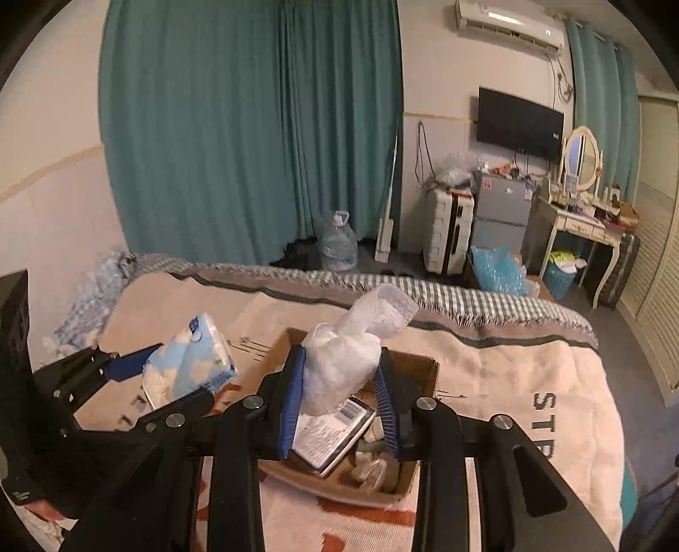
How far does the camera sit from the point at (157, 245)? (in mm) Approximately 978 millimeters.
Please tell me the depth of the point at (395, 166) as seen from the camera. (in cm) Approximately 186.3 centimeters.
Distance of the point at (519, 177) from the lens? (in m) Approximately 1.337 meters.
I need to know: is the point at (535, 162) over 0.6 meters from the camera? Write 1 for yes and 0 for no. 1
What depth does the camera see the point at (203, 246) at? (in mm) Approximately 1269 millimeters.
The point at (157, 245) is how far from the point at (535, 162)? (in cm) Approximately 249.3 centimeters.
